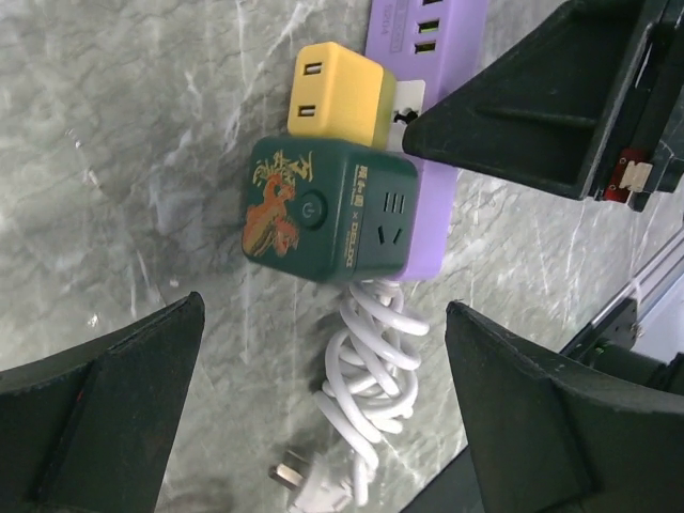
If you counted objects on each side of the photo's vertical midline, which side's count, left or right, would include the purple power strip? Right
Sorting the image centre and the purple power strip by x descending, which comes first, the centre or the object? The object
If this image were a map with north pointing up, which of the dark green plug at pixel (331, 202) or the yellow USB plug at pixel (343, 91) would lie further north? The yellow USB plug
